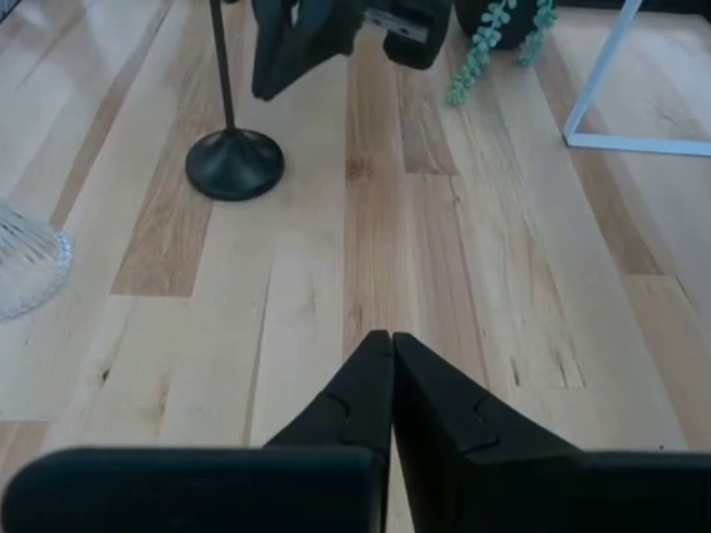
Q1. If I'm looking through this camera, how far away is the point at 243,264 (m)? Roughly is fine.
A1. approximately 0.29m

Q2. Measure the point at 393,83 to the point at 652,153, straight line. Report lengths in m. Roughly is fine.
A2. approximately 0.22m

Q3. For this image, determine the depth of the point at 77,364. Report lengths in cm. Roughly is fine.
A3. approximately 24cm

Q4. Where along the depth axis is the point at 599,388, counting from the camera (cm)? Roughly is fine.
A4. approximately 26cm

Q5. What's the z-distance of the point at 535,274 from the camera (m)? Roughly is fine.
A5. approximately 0.30m

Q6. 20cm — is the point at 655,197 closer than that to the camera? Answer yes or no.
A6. no

